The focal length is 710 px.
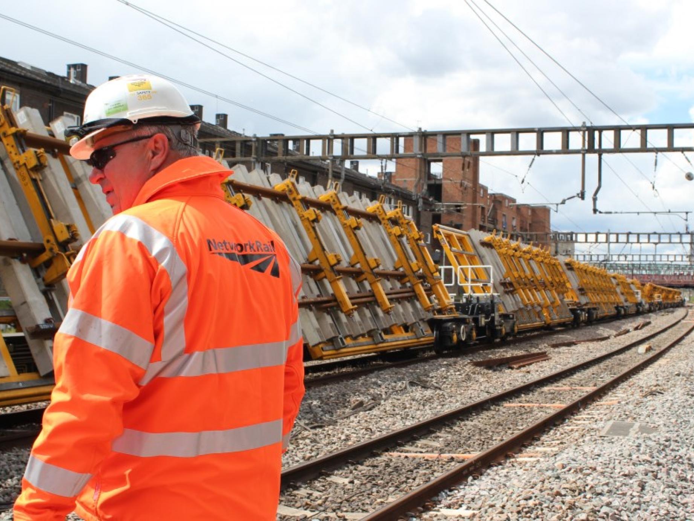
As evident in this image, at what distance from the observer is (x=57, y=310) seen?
291 inches

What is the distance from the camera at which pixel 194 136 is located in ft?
6.99

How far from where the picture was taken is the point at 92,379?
161 cm

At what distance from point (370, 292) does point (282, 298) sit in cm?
1230

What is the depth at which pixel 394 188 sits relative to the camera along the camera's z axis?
167ft

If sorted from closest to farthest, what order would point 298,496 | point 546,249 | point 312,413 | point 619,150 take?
point 298,496, point 312,413, point 619,150, point 546,249

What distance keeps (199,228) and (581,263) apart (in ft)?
140

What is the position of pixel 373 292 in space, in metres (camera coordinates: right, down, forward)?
(0.54, 0.65, 14.47)

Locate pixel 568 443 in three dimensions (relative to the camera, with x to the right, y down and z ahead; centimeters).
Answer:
(245, 203, 785)

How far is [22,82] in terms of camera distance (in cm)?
2767

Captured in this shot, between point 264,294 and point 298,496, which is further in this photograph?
point 298,496

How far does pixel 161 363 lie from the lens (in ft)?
5.66

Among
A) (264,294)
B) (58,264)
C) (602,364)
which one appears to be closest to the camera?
(264,294)

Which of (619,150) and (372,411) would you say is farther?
(619,150)

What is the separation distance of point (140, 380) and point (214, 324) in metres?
0.22

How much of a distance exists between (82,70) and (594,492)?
35395mm

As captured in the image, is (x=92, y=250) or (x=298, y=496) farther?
(x=298, y=496)

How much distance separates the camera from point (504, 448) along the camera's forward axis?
7.20 meters

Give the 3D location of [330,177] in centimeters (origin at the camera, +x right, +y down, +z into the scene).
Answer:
(-42, -211, 1798)

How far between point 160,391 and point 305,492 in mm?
4162

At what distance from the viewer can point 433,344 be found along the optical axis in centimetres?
1752

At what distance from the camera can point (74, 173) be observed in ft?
27.0

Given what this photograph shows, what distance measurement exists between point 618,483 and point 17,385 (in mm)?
5490
